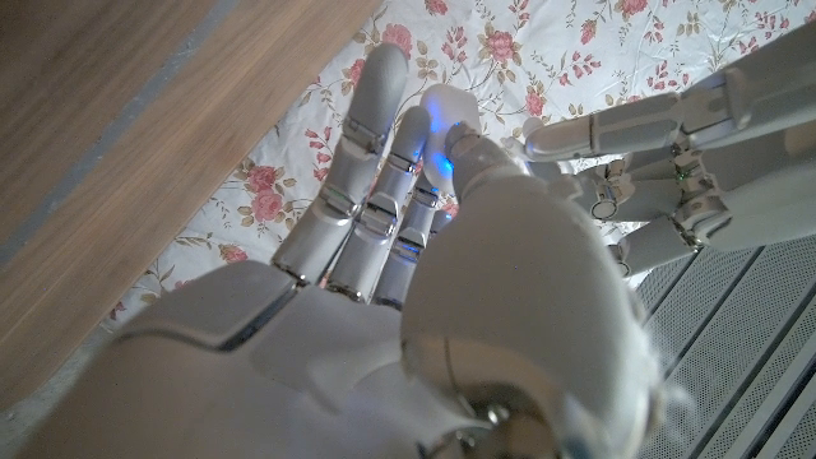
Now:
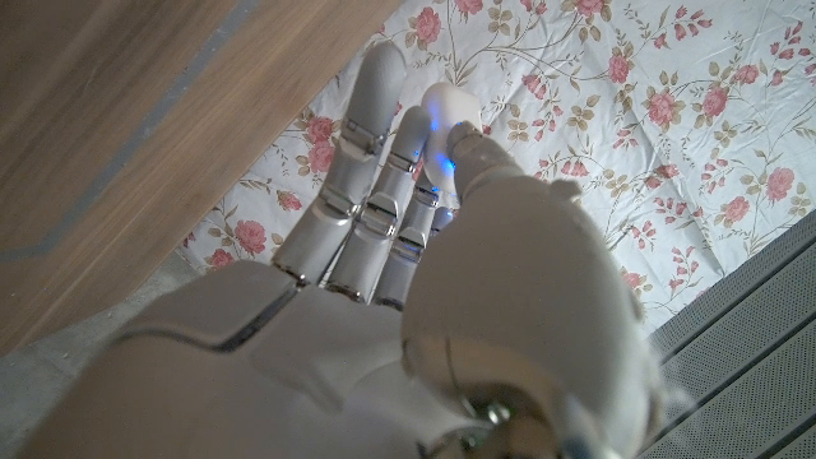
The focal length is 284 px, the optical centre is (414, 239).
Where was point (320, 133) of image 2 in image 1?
[263, 181]
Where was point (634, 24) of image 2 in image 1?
[541, 67]
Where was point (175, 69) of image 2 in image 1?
[86, 140]
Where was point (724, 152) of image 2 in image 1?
hidden
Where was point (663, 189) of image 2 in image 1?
hidden
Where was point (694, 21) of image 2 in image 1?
[587, 62]
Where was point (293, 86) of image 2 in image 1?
[228, 140]
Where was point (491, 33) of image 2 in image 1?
[421, 79]
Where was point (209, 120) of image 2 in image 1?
[132, 184]
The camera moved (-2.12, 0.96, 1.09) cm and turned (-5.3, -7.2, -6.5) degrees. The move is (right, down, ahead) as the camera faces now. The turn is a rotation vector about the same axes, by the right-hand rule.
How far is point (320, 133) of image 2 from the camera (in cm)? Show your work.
Same point in image 1: (263, 181)
Lens distortion: small, but non-square pixels can throw off triangulation
Estimated depth ≈ 54.4 cm
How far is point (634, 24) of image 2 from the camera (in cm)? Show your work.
Same point in image 1: (541, 67)
Lens distortion: small, but non-square pixels can throw off triangulation
Estimated depth ≈ 51.4 cm
